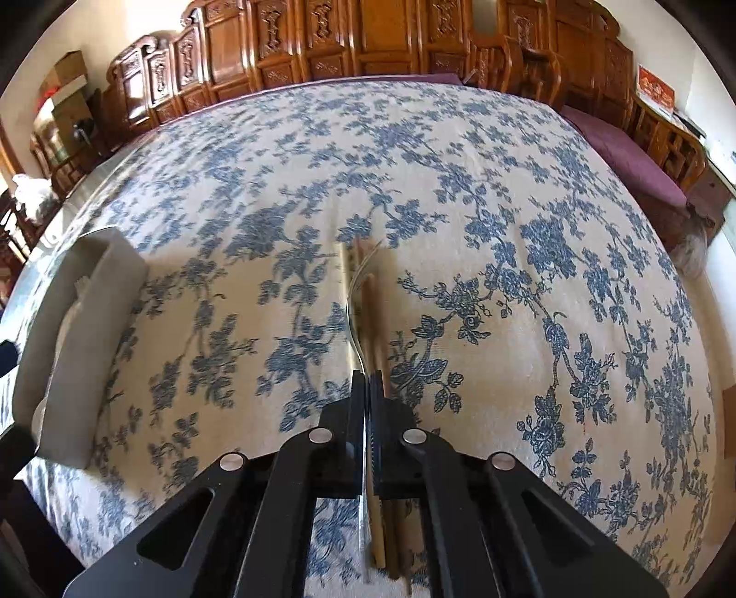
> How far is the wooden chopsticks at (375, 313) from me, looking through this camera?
The depth is 165 mm.
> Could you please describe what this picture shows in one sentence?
A black gripper is over a table covered with a white and blue flowered cloth, with thin wooden sticks and a slender metal utensil in the middle, a grey container to the left, and carved wooden seating behind.
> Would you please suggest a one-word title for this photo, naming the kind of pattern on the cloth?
Floral
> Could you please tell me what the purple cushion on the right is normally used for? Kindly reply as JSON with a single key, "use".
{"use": "sitting on"}
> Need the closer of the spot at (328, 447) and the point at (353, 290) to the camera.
The spot at (328, 447), I think.
